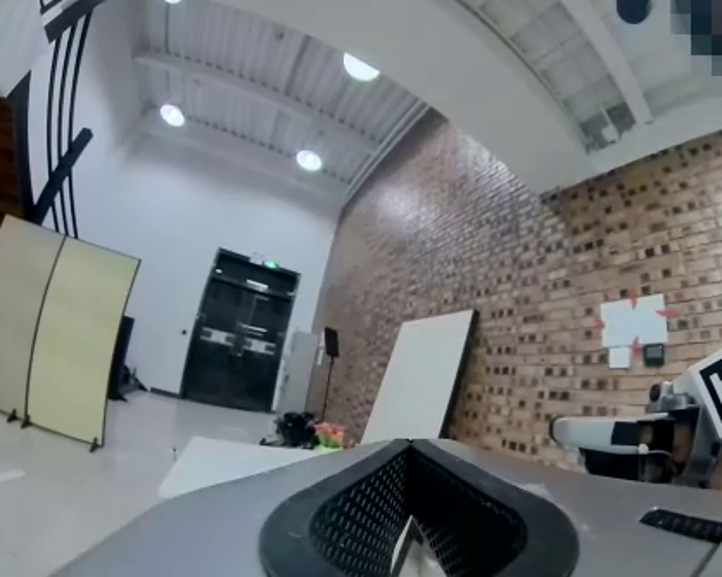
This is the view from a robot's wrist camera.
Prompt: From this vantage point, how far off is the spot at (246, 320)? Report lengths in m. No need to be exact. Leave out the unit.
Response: 5.67

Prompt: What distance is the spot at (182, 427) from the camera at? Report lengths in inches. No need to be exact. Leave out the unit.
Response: 122

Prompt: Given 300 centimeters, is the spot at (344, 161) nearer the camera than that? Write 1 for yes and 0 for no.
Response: 0

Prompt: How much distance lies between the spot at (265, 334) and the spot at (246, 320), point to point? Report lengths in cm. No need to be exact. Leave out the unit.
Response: 52

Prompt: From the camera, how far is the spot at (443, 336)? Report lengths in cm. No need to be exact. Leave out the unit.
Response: 183

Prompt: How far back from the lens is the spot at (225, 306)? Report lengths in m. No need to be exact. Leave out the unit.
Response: 5.54

